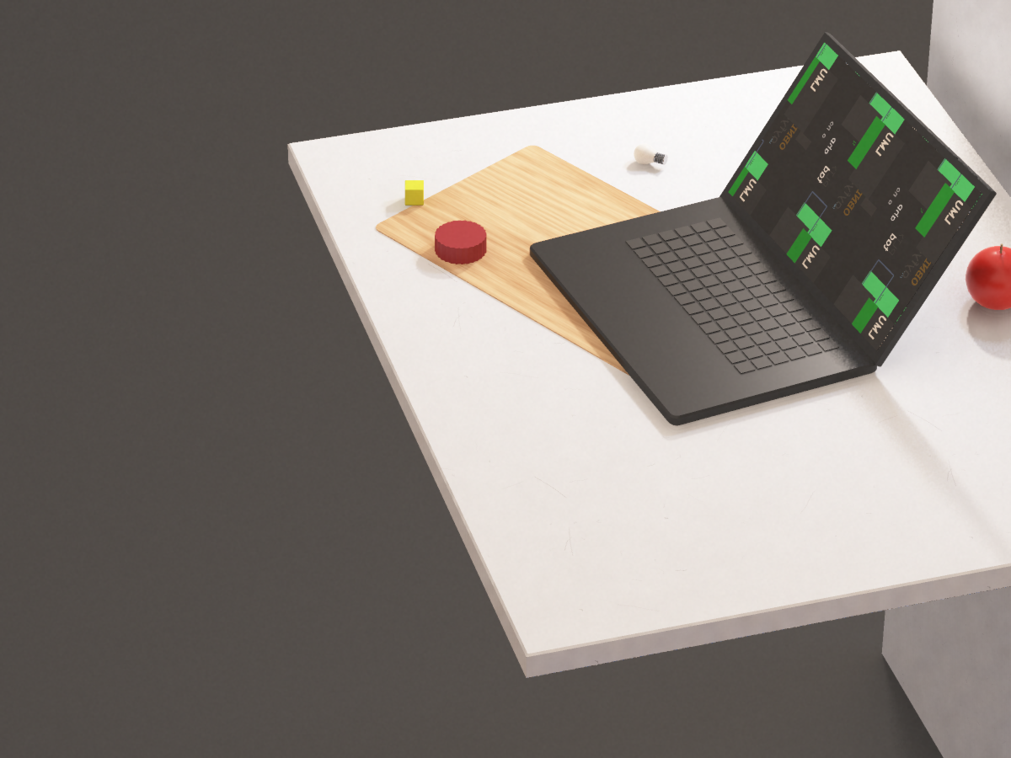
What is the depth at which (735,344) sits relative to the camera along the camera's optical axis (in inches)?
144.53

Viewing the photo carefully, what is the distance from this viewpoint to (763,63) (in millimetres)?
5950

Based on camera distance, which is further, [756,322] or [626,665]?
[626,665]

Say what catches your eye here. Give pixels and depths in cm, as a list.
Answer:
- cap [460, 242]: 381.0 cm
- block [414, 192]: 389.4 cm

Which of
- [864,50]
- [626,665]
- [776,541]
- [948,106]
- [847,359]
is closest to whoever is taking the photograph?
[776,541]

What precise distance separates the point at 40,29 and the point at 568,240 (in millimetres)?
2405

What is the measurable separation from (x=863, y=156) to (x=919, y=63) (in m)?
2.251

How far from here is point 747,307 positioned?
12.215ft

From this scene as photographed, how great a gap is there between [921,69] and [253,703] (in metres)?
1.874

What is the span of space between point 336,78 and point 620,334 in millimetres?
2300

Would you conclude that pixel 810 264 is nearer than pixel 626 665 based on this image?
Yes

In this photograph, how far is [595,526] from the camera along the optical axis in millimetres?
3449

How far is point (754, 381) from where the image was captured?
3.620 meters

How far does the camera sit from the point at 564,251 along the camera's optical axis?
150.00 inches

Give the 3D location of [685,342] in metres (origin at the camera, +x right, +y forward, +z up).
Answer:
(0.181, 3.674, 0.037)

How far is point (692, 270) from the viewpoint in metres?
3.779

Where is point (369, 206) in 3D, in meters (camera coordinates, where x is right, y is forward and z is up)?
(-0.146, 3.905, 0.185)

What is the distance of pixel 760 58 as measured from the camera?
19.563 ft
